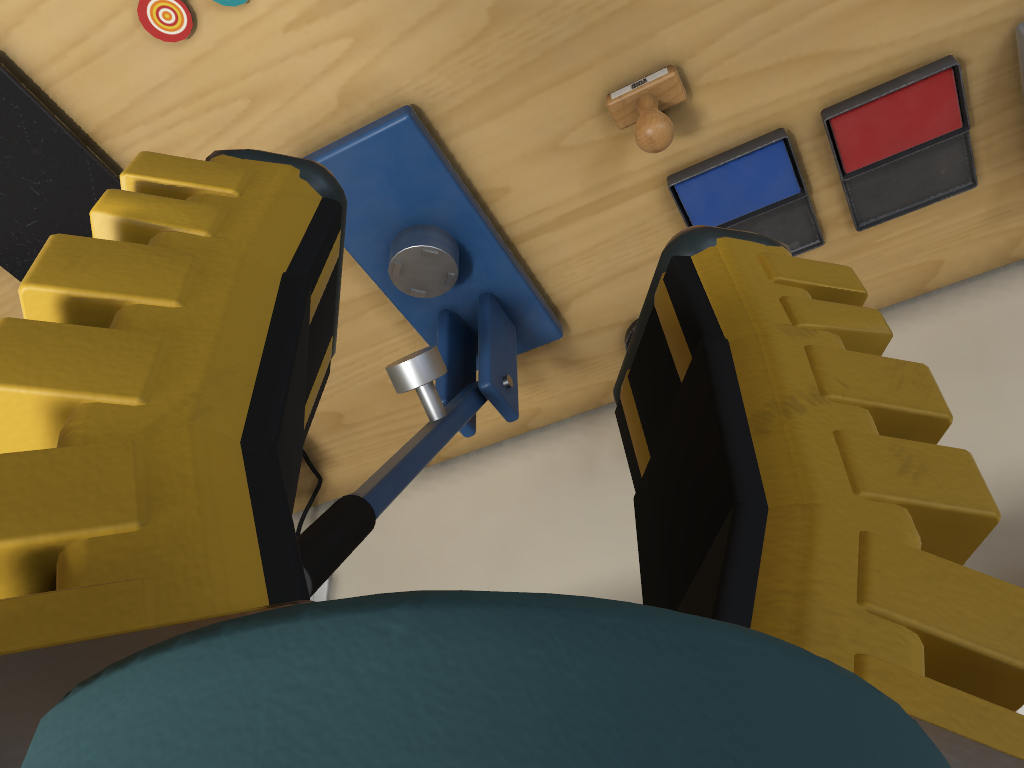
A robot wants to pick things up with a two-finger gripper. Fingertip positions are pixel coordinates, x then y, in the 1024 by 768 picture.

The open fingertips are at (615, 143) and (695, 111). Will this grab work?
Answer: Yes

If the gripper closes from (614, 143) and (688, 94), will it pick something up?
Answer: Yes

